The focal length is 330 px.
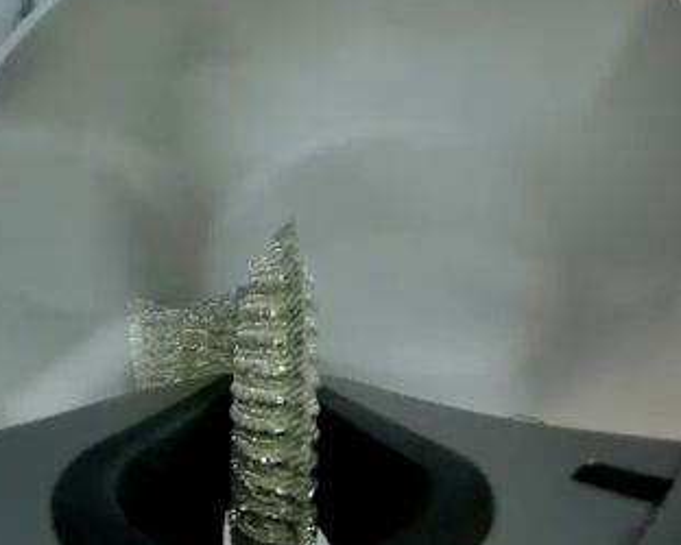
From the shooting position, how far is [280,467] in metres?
0.09

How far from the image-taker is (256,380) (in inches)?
3.60

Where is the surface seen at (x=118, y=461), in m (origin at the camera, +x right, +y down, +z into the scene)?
(-0.043, 0.042, 0.056)

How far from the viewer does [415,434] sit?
7.7cm

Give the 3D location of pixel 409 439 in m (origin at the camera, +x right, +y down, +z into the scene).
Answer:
(0.017, 0.038, 0.075)

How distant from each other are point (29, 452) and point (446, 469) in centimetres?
8.7

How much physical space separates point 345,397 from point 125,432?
5.7 cm

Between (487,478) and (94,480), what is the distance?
0.246ft

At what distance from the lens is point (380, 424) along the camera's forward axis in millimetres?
81

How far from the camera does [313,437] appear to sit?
0.298 feet

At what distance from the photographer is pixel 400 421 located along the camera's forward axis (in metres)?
0.08

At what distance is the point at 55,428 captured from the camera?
0.190ft

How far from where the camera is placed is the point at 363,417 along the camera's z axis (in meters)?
0.08
